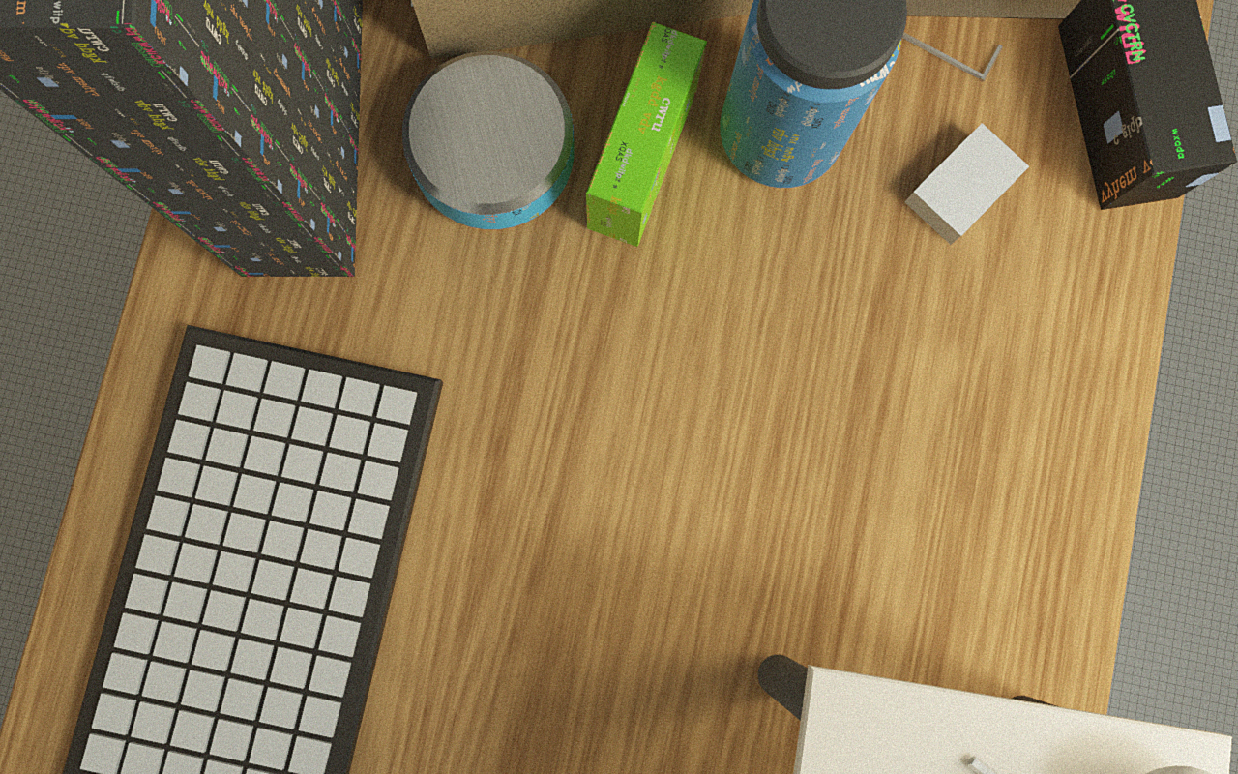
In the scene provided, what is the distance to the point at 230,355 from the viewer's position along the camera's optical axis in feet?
1.837

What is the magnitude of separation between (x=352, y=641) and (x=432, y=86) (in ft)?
0.898

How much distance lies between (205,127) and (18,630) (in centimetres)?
111.2

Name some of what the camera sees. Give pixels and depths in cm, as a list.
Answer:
- box (1145, 99): 54.2 cm
- block (966, 184): 57.6 cm

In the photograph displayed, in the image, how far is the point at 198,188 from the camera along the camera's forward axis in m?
0.439

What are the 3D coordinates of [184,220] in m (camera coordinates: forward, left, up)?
(0.480, 0.185, 0.071)

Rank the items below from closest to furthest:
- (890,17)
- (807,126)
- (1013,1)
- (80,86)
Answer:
(80,86), (890,17), (807,126), (1013,1)

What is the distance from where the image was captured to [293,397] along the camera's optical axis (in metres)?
0.555

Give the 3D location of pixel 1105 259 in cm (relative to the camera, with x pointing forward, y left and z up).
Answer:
(59.0, -25.4, 6.6)

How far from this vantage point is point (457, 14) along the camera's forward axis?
21.82 inches

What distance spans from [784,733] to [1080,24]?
1.283 ft

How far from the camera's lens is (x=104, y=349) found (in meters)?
1.326

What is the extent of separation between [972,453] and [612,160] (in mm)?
234

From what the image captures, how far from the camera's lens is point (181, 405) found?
1.814 ft

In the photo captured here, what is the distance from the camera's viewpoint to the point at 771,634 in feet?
1.833

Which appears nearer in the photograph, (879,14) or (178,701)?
(879,14)

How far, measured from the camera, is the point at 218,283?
57.9cm

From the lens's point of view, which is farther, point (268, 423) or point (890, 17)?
point (268, 423)
